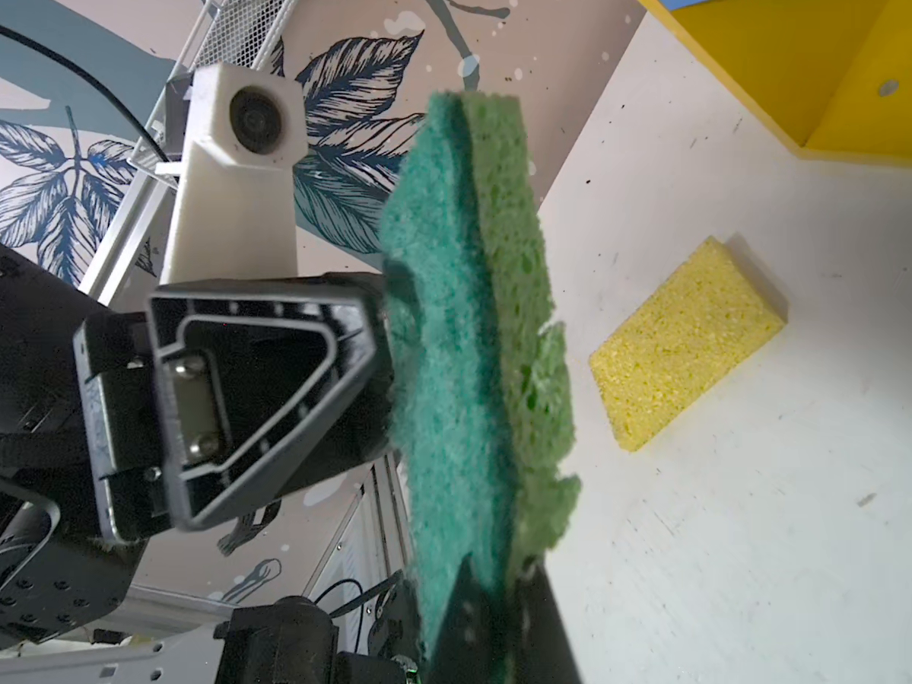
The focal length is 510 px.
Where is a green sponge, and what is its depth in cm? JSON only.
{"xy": [440, 279], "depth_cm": 9.4}
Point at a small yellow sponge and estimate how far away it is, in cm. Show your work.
Position in the image: (703, 320)
Edges: (604, 402), (748, 281)
Span in pixels = sqrt((748 - 604)**2 + (402 - 281)**2) = 188 px
True span ~ 11.8 cm
Depth = focal length * true span / span in pixels = 510 * 11.8 / 188 = 32.0 cm
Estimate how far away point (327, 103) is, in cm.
56.9
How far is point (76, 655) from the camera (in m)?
0.33
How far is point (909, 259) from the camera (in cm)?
24.2
